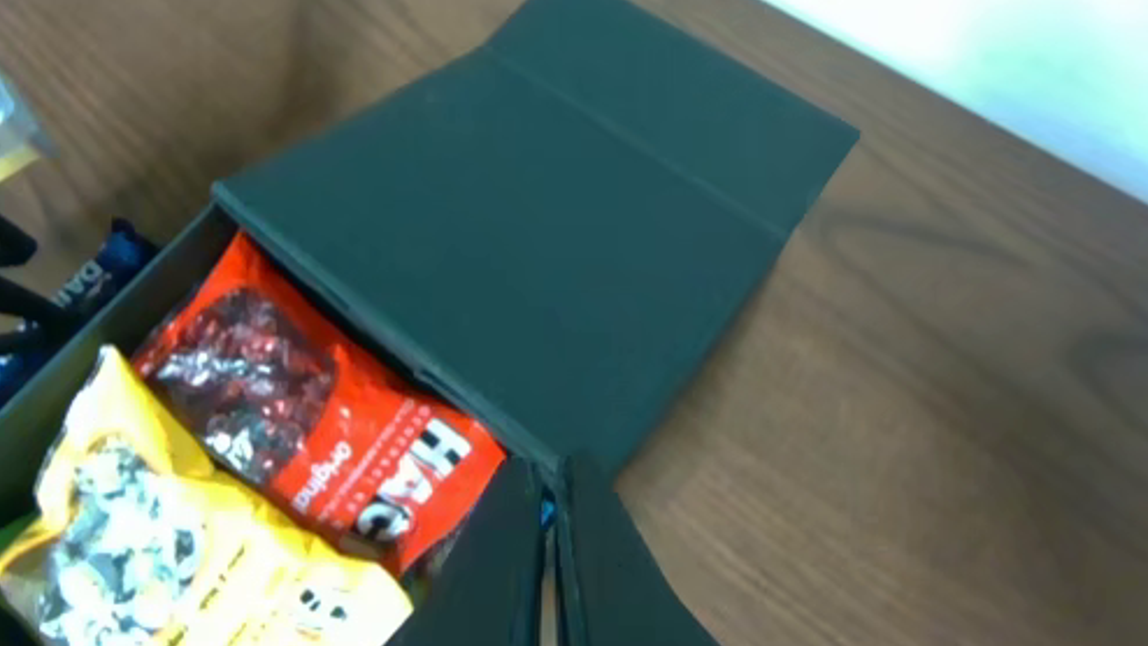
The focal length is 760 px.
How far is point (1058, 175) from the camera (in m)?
0.385
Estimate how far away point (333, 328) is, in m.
0.330
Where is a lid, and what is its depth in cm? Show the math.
Position in the image: (535, 219)
Opposite edges: (409, 86), (727, 321)
Size in pixels = √((727 - 409)² + (321 - 86)²) = 395 px
Real size ≈ 19.8 cm
Depth = focal length × real size / size in pixels = 760 × 19.8 / 395 = 38.1 cm
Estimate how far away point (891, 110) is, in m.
0.406
